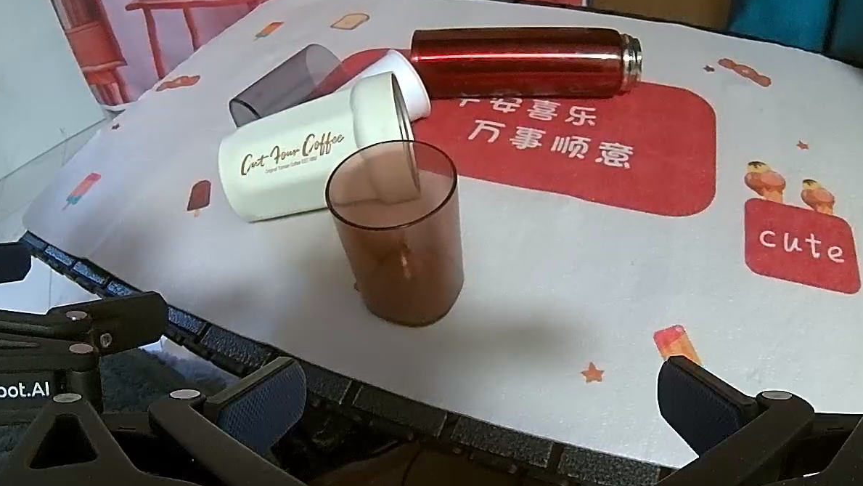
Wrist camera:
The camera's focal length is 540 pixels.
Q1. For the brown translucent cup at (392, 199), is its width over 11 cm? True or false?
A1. False

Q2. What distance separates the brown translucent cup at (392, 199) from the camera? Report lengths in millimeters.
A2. Around 282 mm

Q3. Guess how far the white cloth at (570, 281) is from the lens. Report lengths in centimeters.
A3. Around 33.8 cm

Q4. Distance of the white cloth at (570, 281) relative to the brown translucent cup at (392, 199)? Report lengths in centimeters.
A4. Around 12.6 cm

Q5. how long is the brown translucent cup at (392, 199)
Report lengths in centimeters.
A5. Around 10.7 cm

